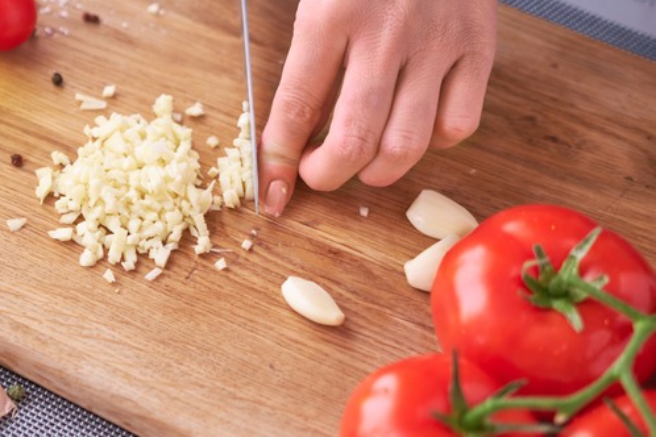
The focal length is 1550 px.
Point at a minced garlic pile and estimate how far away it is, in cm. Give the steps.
Location: (141, 187)
Opposite edges: (41, 200), (252, 163)
Size in the image = √((252 − 41)² + (200 − 163)²) = 214 px
Physical size ≈ 8.0 cm
Depth = focal length × physical size / size in the image = 1550 × 8.0 / 214 = 57.9 cm
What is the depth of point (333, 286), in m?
0.569
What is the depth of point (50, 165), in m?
0.602
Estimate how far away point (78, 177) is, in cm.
58.5
